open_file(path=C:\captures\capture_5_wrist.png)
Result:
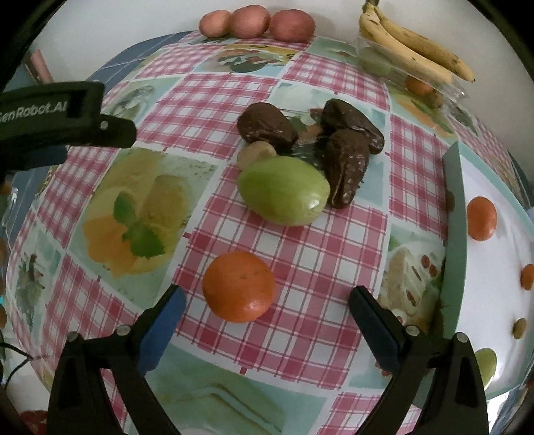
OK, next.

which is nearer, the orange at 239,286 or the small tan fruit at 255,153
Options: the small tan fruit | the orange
the orange
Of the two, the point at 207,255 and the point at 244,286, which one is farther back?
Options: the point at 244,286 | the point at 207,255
the point at 207,255
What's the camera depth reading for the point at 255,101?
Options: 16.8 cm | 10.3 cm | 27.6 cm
16.8 cm
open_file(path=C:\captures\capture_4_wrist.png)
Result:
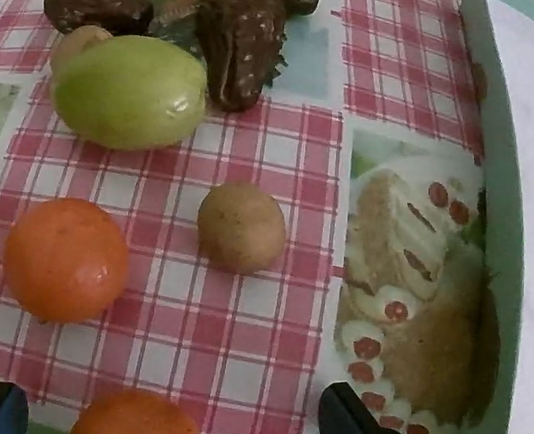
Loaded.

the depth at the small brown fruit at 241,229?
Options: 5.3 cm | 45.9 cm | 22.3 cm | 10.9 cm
10.9 cm
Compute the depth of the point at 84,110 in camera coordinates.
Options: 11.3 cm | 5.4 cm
11.3 cm
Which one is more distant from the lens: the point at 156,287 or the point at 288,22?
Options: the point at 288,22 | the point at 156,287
the point at 288,22
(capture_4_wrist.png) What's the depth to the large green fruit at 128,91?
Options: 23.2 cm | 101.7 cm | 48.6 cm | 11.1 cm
11.1 cm
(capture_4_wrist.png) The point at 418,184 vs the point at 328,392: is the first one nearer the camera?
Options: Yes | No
No
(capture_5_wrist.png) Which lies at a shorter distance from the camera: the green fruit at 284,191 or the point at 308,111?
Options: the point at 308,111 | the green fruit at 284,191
the green fruit at 284,191
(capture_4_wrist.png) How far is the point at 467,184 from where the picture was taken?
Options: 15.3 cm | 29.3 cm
15.3 cm
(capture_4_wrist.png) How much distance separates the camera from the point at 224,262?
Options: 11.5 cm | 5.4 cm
11.5 cm
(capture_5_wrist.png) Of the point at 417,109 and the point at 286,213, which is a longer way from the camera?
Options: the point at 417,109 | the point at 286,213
the point at 417,109
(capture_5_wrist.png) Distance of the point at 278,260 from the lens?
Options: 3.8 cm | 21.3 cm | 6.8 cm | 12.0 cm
12.0 cm
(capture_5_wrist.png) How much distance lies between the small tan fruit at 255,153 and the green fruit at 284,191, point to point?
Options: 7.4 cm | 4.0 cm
4.0 cm
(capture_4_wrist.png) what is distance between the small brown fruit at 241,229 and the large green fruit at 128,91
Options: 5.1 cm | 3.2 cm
5.1 cm
